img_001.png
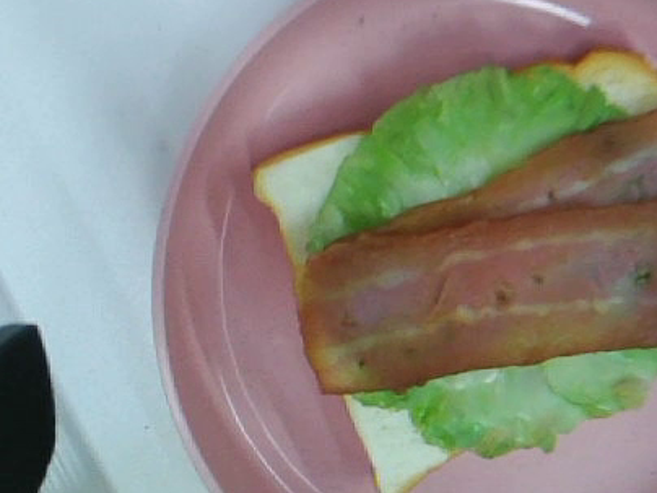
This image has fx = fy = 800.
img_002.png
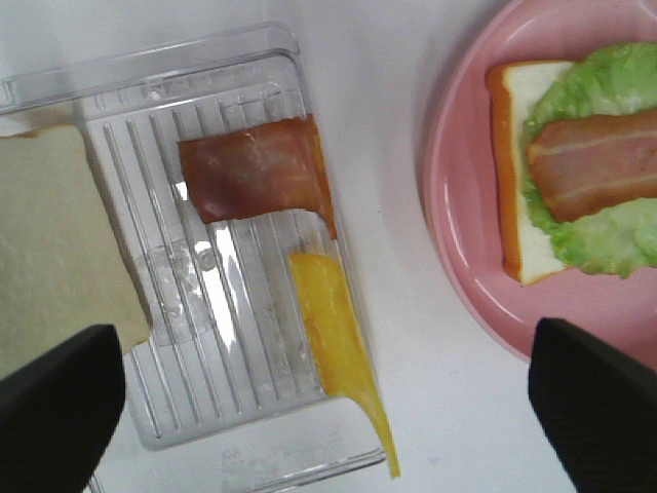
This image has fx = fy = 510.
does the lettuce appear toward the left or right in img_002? right
